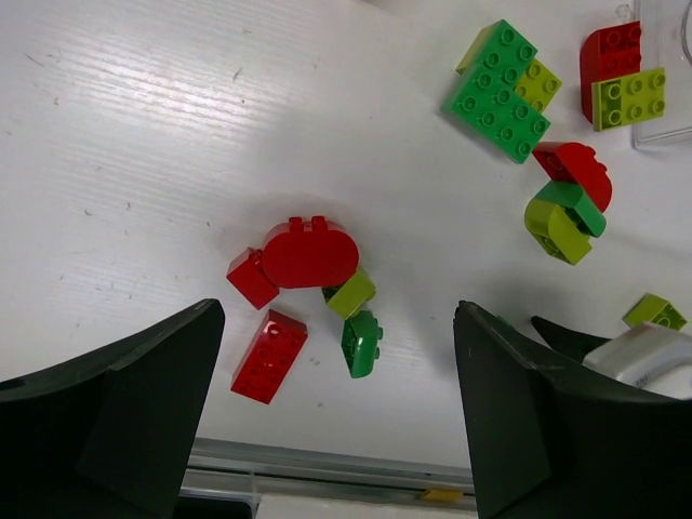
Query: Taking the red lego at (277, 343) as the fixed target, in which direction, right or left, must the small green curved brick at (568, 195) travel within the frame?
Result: left
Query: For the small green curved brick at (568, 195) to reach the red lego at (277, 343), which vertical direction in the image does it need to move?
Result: down
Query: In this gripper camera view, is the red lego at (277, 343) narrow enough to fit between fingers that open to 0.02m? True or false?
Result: false
